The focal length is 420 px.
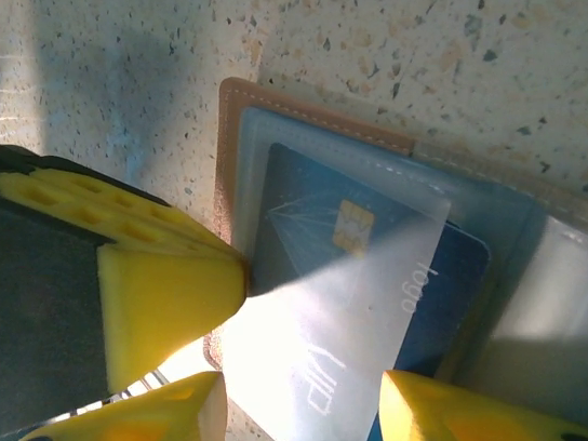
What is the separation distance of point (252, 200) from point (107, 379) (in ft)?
0.182

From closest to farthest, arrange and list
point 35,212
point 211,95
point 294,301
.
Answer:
point 35,212 < point 294,301 < point 211,95

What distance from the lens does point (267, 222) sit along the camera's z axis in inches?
4.38

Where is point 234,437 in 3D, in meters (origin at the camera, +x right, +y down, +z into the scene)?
(-0.026, 0.092, 0.176)

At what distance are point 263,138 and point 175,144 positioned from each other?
0.057 meters

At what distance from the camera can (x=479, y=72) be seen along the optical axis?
76mm

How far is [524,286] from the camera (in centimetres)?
7.1

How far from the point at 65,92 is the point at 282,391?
183mm

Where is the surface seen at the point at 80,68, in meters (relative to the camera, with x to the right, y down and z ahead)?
(-0.097, -0.069, 0.193)

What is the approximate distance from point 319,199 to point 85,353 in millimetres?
61

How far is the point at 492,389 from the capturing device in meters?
0.078

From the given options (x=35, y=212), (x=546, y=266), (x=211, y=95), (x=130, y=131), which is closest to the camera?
(x=546, y=266)

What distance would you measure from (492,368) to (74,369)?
86 millimetres

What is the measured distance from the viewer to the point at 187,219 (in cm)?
12.6

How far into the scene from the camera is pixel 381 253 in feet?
0.284

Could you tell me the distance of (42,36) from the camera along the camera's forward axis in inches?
8.43

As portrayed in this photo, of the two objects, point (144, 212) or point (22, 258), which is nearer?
point (22, 258)

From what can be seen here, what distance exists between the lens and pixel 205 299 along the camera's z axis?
0.343ft

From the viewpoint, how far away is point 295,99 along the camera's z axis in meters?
0.108

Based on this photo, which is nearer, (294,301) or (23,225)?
(23,225)

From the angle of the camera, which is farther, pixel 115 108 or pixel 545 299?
pixel 115 108

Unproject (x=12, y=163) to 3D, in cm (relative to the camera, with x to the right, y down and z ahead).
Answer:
(-7.4, -1.5, 11.1)

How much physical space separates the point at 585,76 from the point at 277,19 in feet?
0.227
